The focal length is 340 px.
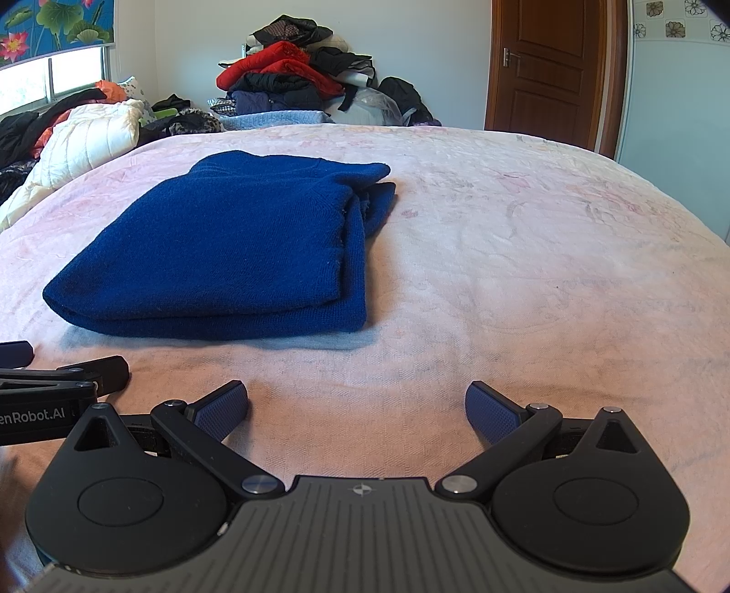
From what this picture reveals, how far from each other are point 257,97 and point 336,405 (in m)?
1.744

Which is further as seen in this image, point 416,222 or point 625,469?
point 416,222

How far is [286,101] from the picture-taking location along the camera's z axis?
143.8 centimetres

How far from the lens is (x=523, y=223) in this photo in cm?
28.4

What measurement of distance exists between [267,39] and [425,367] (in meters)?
2.066

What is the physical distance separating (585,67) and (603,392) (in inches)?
100.41

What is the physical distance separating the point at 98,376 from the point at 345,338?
0.394 ft

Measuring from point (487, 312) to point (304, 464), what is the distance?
12.9cm

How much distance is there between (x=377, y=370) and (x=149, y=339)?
0.427 feet

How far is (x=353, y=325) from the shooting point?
163 millimetres

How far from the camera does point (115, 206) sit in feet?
1.092

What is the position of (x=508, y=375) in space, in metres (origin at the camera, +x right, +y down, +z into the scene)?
(0.070, 0.034, 0.151)

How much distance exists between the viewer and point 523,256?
0.238 metres

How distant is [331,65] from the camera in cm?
148.7

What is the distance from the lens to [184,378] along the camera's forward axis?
149 mm

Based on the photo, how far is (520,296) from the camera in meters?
0.199

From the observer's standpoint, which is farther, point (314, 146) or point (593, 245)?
point (314, 146)

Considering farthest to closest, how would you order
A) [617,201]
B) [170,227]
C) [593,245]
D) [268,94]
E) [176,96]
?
1. [176,96]
2. [268,94]
3. [617,201]
4. [593,245]
5. [170,227]

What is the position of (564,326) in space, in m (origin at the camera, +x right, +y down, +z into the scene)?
(0.120, 0.013, 0.176)

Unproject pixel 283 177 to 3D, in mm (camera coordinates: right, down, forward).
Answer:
(-69, -112, 278)

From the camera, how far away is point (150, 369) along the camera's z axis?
152 mm

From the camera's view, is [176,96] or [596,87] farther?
[176,96]

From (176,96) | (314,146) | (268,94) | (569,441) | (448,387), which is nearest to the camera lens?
(569,441)
